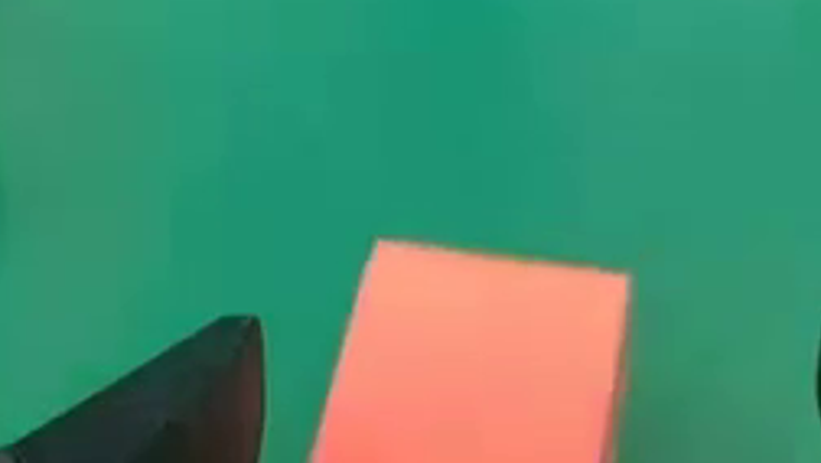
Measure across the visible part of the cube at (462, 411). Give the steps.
True size ≈ 3.5 cm
Edge pixels: (326, 392), (613, 432)
Apparent size = √((613 - 326)² + (432 - 392)²) = 290 px
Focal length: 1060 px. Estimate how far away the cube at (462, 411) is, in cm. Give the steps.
Depth = focal length × true size / apparent size = 1060 × 3.5 / 290 = 12.8 cm
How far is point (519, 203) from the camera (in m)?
0.169
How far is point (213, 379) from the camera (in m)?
0.088
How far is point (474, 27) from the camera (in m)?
0.191
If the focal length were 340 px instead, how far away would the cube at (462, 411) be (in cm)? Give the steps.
Depth = focal length × true size / apparent size = 340 × 3.5 / 290 = 4.1 cm
